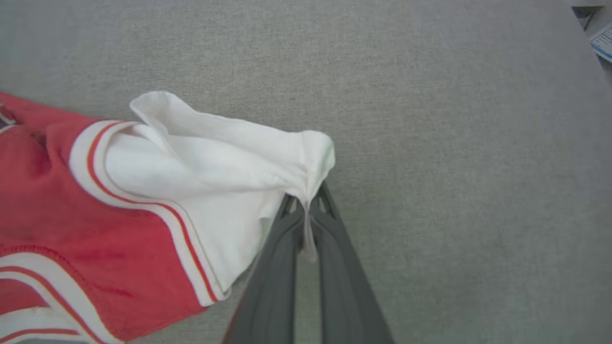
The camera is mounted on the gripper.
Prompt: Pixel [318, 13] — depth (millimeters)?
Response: 195 millimeters.

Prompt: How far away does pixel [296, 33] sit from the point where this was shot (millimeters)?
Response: 190 millimeters.

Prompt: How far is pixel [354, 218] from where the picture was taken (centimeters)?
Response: 15.5 centimeters.

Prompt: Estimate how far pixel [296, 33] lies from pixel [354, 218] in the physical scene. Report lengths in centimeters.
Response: 15.3 centimeters.

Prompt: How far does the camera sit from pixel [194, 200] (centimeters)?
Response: 14.1 centimeters.

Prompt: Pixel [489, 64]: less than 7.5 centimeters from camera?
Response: No.

